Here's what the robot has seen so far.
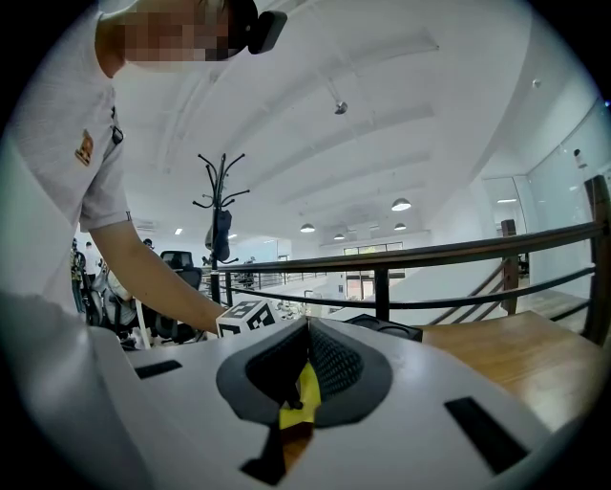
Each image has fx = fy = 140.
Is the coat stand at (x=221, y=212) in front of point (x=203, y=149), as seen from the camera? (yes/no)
Yes.
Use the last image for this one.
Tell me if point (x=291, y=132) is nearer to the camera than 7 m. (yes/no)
Yes.
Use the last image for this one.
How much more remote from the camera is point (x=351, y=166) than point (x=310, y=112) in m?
About 1.76 m.
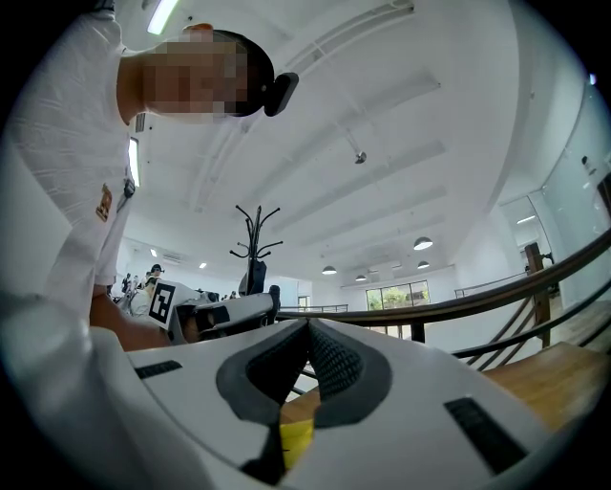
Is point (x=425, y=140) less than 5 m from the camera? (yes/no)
Yes.
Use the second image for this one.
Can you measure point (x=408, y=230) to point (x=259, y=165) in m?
About 5.82 m.
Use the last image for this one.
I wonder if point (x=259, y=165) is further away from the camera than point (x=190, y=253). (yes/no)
No.
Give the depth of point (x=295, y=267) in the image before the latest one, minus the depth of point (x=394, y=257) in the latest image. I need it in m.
-6.06 m.
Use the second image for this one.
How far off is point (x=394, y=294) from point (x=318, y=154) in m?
About 7.82 m.
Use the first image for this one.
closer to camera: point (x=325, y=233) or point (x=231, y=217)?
Point (x=231, y=217).
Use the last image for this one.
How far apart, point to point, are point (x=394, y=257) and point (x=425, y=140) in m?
About 5.82 m.
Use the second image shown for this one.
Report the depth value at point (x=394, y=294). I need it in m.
About 7.13 m.
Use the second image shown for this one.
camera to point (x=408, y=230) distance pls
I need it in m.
About 5.22 m.
